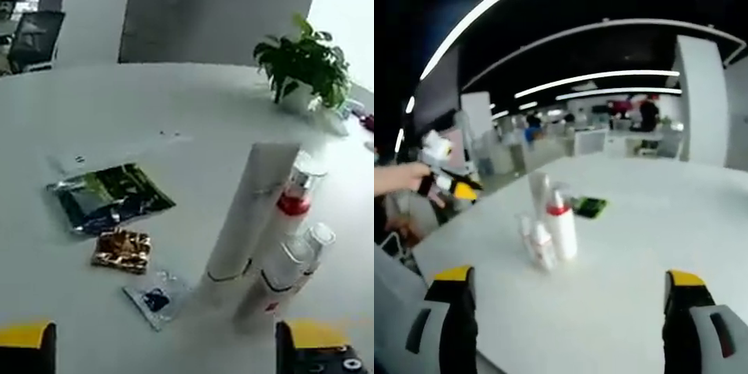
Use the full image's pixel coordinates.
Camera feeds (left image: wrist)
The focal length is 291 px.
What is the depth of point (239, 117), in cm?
79.3
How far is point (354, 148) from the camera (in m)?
0.84
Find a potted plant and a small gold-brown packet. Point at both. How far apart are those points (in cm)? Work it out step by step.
Potted plant: at (304, 71), depth: about 84.9 cm
Small gold-brown packet: at (120, 252), depth: about 33.2 cm
Offset across the image: about 71.3 cm
Depth offset = 84.9 - 33.2 = 51.7 cm
Straight-line distance = sqrt(offset across the image^2 + depth offset^2) = sqrt(71.3^2 + 51.7^2) = 88.1 cm
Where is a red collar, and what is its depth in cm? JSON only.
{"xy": [290, 201], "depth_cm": 25.3}
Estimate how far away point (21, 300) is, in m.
0.26
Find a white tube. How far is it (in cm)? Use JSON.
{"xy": [251, 208], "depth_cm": 23.2}
